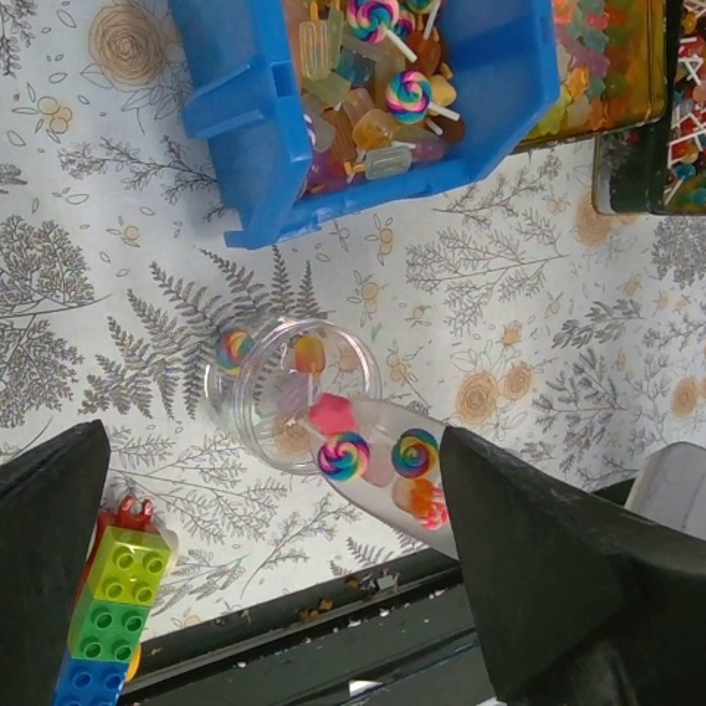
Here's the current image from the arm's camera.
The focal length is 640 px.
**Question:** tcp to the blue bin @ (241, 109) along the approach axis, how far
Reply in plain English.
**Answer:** Ignoring sideways offset, the blue bin @ (241, 109) is ahead of the fingertips along the gripper's pointing direction by 169 mm.

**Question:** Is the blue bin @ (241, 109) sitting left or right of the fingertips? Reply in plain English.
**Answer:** The lateral correction needed for the blue bin @ (241, 109) is to the left.

